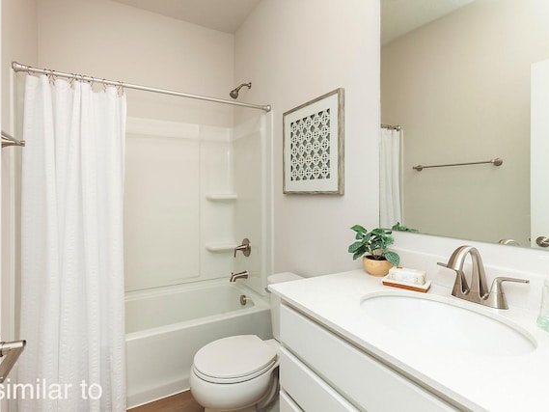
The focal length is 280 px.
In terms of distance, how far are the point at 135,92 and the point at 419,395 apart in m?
2.49

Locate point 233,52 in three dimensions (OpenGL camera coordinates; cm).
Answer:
(-39, 143, -259)

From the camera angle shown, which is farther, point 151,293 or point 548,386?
point 151,293

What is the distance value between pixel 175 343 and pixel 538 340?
5.39 ft

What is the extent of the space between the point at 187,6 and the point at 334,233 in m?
2.06

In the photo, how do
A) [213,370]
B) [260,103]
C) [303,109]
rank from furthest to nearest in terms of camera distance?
[260,103] → [303,109] → [213,370]

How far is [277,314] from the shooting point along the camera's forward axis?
1614 mm

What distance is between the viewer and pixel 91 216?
4.67ft

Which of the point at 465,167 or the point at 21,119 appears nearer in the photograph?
the point at 465,167

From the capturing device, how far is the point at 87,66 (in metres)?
2.02

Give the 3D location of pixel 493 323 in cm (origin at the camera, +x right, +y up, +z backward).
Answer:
(59, -32, -77)

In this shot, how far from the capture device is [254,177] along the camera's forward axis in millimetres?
2192

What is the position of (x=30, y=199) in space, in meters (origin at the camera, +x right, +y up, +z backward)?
(-1.20, 0.03, -1.34)

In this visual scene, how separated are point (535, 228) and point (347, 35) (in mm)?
1110

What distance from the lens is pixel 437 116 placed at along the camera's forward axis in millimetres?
1064

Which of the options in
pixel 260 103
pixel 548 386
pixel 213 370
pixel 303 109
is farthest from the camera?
pixel 260 103

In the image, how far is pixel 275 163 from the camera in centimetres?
195

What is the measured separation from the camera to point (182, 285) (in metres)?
2.37

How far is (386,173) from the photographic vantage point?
1222 millimetres

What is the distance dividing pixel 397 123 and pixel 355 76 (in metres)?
0.33

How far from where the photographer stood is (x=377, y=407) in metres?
0.62

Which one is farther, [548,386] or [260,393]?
[260,393]

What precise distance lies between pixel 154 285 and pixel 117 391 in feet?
2.97
